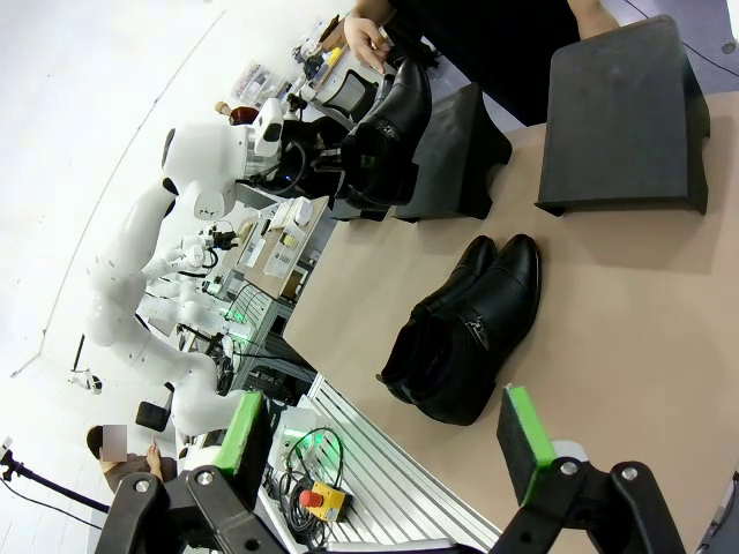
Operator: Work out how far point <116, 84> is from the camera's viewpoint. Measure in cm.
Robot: around 388.4 cm
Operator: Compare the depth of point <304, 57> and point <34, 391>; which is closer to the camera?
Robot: point <34, 391>
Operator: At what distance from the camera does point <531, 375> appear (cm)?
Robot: around 47.0 cm
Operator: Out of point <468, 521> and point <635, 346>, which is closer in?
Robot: point <635, 346>
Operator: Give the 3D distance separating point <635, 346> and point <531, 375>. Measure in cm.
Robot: around 13.7 cm
